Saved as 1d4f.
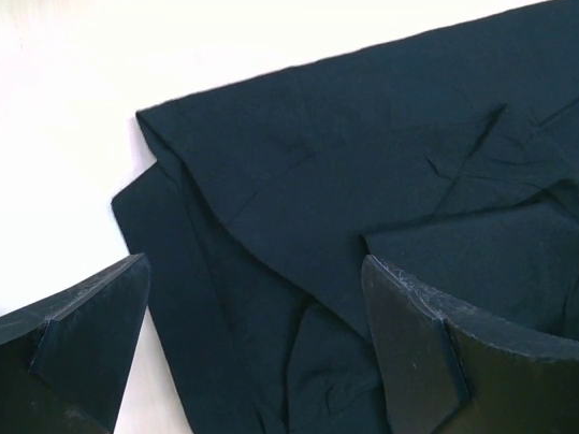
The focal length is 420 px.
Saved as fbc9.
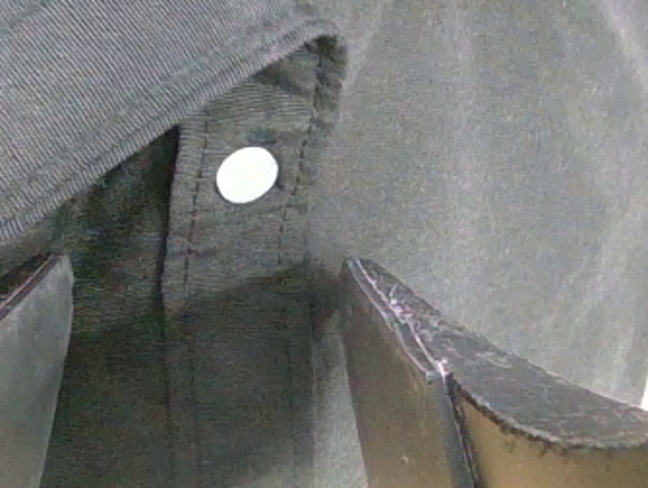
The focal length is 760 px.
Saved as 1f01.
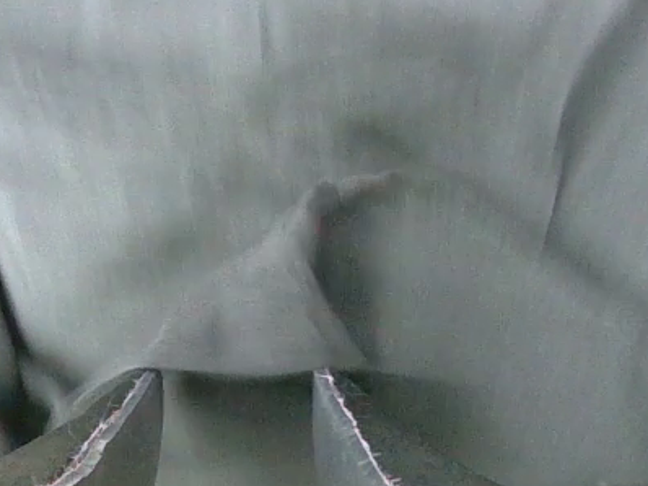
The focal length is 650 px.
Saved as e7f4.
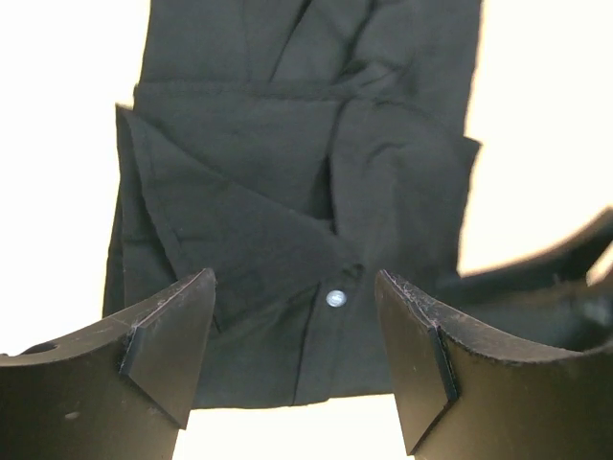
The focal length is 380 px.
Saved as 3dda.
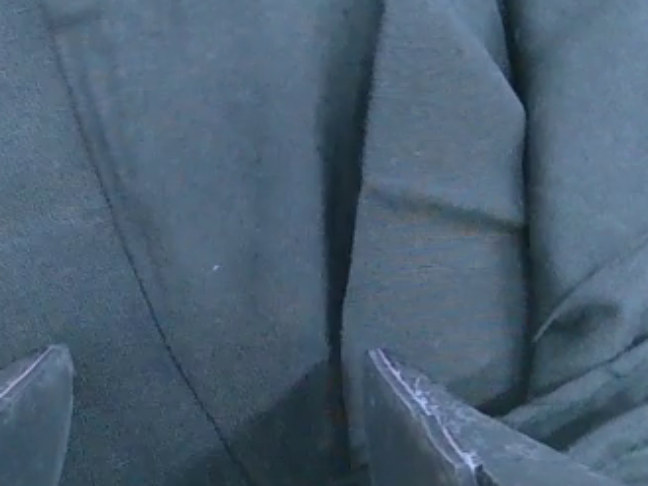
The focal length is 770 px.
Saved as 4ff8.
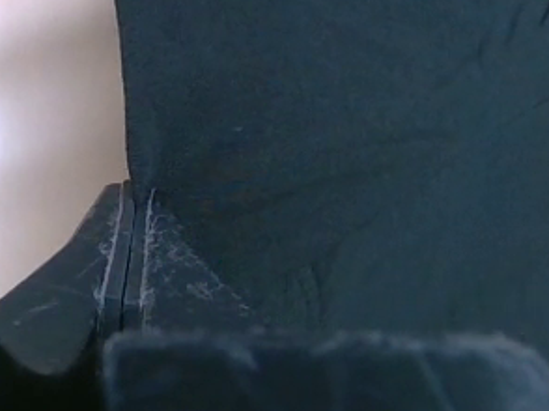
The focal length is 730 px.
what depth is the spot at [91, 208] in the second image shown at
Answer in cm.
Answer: 12
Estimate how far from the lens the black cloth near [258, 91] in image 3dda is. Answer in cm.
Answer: 17
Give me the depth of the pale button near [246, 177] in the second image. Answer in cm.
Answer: 13
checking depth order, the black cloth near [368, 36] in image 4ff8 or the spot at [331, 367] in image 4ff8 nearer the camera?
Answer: spot at [331, 367] in image 4ff8
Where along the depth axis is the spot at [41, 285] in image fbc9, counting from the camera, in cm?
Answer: 12
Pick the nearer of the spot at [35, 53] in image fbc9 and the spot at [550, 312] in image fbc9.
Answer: spot at [35, 53] in image fbc9
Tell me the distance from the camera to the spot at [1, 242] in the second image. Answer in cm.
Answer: 9
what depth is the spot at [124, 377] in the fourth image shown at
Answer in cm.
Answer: 8
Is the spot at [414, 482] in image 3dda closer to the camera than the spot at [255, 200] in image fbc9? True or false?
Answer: True
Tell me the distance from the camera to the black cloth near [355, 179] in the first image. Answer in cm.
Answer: 27
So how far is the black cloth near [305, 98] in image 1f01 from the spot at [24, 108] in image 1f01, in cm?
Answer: 9
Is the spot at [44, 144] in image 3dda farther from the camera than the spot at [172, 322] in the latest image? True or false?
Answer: True
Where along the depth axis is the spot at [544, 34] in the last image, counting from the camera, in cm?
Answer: 27
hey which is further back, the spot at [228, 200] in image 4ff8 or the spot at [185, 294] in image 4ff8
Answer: spot at [228, 200] in image 4ff8
